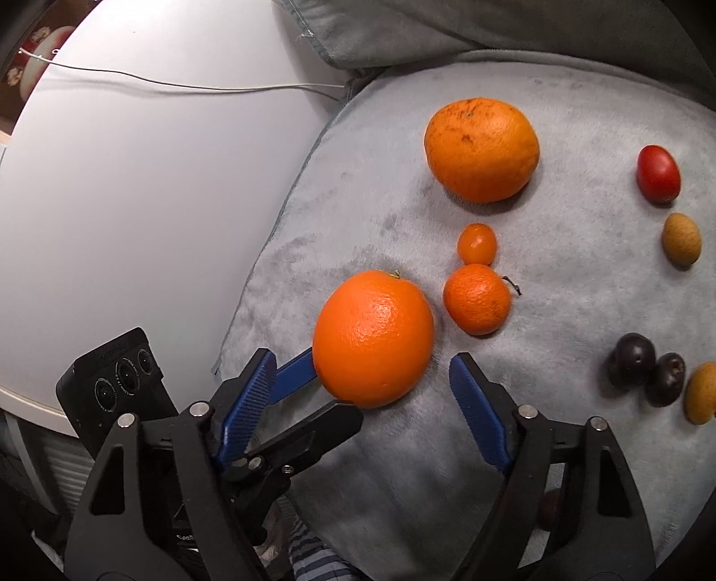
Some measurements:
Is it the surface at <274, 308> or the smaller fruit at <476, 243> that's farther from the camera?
The surface at <274, 308> is the more distant one.
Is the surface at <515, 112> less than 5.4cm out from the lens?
no
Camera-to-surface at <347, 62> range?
About 24.2cm.
